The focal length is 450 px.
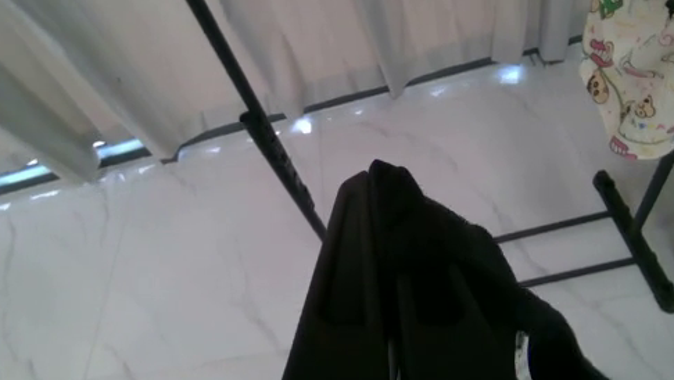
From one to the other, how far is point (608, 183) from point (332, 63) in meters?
0.96

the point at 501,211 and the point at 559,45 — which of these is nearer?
the point at 501,211

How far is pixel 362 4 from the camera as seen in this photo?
143.0cm

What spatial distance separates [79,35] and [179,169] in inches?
22.75

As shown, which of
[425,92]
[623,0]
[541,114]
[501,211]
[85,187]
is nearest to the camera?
[623,0]

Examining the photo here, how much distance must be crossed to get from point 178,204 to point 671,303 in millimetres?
1518

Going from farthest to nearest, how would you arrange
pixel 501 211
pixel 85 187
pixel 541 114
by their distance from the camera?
pixel 85 187 → pixel 541 114 → pixel 501 211

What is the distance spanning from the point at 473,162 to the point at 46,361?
59.86 inches

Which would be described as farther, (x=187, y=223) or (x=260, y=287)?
(x=187, y=223)

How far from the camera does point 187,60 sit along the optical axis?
1.55 metres

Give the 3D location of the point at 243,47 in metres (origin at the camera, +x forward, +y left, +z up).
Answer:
(1.512, 0.312, 0.477)

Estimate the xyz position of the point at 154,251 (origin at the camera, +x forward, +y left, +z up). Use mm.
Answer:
(1576, 640, -218)

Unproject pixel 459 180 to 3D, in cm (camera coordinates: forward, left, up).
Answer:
(140.0, -38.3, 2.8)

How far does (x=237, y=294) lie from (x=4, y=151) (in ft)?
4.12

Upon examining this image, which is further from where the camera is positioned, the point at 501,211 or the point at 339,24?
the point at 339,24

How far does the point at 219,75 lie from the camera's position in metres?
1.61

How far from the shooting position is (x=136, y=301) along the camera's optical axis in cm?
147.6

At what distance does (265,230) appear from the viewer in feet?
4.92

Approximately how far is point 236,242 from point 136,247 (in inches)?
15.65

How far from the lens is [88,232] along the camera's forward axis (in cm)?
171.2

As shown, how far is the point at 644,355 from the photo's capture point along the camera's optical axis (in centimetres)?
100.3

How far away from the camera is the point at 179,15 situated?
4.616 ft

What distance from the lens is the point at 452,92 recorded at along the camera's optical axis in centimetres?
161.2
